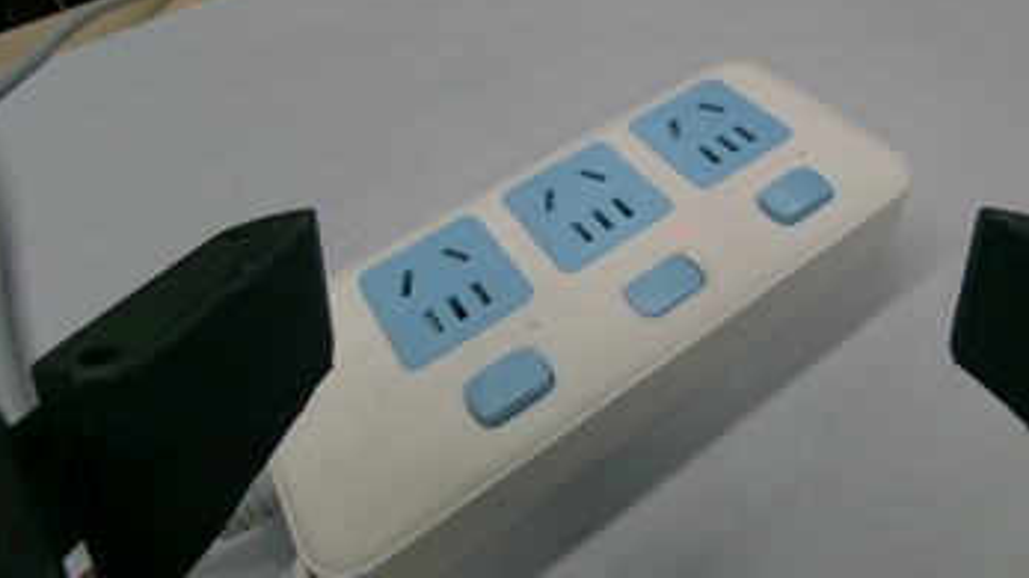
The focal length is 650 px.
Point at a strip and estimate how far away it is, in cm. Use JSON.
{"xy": [603, 297], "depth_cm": 14.8}
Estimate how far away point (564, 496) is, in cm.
14.9
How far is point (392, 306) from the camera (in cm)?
15.3
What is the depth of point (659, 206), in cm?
16.4
